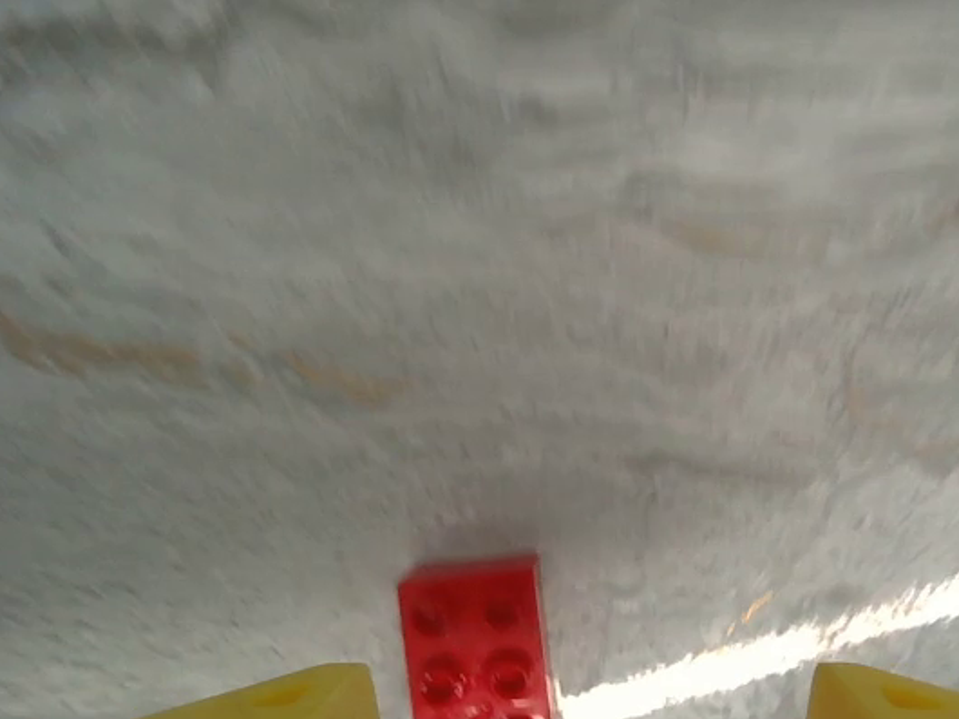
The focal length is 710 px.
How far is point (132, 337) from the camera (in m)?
0.178
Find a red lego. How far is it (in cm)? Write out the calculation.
Pixel: (473, 616)
Edges: (413, 708), (550, 695)
Size in pixels = √((550 - 413)² + (708 - 695)²) = 138 px
Physical size ≈ 3.1 cm
Depth = focal length · physical size / size in pixels = 710 · 3.1 / 138 = 15.9 cm
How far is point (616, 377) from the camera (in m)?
0.177
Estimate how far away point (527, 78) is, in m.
0.175
